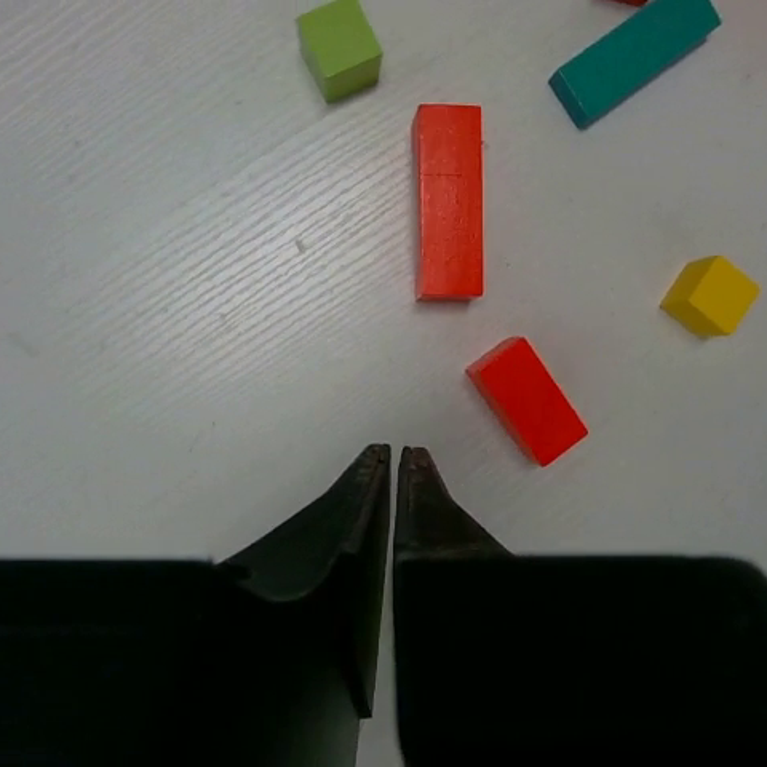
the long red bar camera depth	24.7 cm
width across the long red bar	2.6 cm
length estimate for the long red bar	7.6 cm
